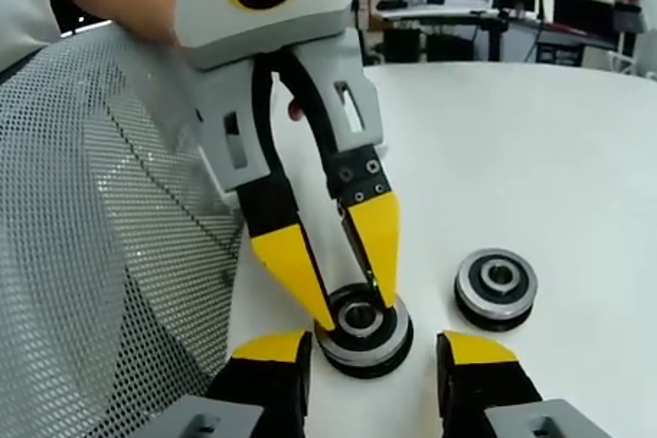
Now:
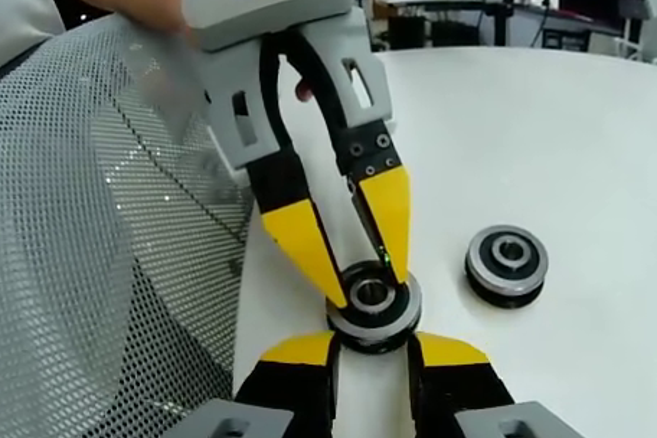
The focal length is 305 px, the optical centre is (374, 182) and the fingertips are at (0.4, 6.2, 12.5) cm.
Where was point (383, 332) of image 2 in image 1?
[371, 355]
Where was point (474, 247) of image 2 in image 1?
[464, 270]
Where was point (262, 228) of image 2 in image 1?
[252, 251]
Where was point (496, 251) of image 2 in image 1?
[485, 275]
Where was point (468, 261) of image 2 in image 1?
[457, 284]
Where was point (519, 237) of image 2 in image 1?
[508, 260]
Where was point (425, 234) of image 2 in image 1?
[415, 255]
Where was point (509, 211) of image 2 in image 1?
[499, 232]
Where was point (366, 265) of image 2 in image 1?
[354, 288]
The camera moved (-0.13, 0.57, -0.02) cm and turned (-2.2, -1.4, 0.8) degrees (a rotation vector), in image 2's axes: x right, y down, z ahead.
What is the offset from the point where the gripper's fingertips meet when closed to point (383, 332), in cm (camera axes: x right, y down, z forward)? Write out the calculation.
Match in image 1: (371, 355)
Lens distortion: too large to triangulate
Depth ≈ 11.4 cm
Right of the camera ≈ 0.4 cm
Down from the camera ≈ 6.1 cm
Offset = (right, down, depth) - fingertips = (0.4, 6.1, 11.4) - (0.4, 6.2, 12.5) = (0.0, -0.1, -1.1) cm
Would the fingertips close on that exact spot? yes
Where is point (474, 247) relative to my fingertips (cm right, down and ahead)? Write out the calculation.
Match in image 1: (464, 270)
Lens distortion: too large to triangulate
Depth ≈ 14.3 cm
Right of the camera ≈ 5.0 cm
Down from the camera ≈ 3.2 cm
Offset = (right, down, depth) - fingertips = (5.0, 3.2, 14.3) - (0.4, 6.2, 12.5) = (4.6, -3.0, 1.8) cm
Would the fingertips close on that exact spot? no
